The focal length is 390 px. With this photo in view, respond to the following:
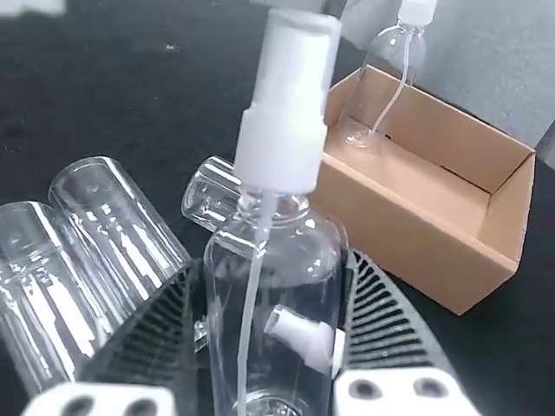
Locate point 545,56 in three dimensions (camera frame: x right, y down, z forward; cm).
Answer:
(39.7, -21.3, 56.9)

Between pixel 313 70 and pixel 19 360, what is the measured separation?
0.166 metres

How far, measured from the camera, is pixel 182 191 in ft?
0.827

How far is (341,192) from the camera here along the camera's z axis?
0.243 m

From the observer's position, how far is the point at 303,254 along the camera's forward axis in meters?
0.116

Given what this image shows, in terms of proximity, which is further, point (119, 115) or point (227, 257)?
point (119, 115)

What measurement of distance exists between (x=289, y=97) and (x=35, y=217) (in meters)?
0.150

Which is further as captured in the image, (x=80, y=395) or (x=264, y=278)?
(x=264, y=278)

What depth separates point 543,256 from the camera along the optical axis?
298 mm

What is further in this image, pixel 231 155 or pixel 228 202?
pixel 231 155

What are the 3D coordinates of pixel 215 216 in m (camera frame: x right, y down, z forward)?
(-0.034, 0.008, 0.233)

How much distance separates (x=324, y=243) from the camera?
0.391 feet

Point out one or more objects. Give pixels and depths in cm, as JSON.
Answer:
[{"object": "upright bottle", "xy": [276, 347], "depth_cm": 12.1}]

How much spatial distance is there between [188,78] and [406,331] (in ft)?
0.962

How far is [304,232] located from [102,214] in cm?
13.2

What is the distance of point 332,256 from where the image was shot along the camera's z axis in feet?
0.393

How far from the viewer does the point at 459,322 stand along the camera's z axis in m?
0.239

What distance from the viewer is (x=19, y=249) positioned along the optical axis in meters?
0.184
